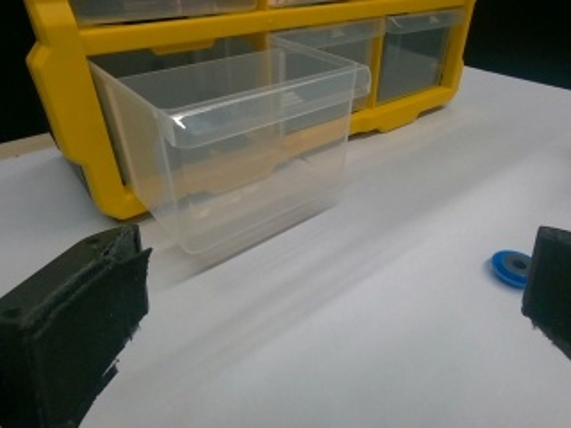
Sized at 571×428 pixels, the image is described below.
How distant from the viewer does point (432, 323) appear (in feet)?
0.638

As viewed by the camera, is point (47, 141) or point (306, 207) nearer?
point (306, 207)

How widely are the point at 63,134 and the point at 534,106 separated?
1.607ft

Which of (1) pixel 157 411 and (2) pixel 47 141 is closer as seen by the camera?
(1) pixel 157 411

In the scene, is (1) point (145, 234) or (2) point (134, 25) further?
(1) point (145, 234)

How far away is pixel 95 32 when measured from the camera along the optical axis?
0.202 metres

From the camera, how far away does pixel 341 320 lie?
7.78 inches

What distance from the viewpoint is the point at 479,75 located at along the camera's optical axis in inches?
21.58

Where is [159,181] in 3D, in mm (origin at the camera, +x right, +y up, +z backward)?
(-62, 16, -192)

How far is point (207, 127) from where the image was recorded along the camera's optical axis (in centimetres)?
15.8

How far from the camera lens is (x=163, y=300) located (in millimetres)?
209

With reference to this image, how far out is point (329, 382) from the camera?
170 mm

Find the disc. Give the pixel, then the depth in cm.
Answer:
(511,266), 21.6 cm

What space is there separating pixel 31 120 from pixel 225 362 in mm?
357

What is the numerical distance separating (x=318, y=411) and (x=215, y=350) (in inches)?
2.19

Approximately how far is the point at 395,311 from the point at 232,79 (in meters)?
0.170

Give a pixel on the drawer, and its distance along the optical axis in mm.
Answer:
[252, 141], 195 mm

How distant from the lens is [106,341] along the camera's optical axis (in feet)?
0.242

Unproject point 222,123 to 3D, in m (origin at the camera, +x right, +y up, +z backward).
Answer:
(-0.026, 0.037, -0.161)
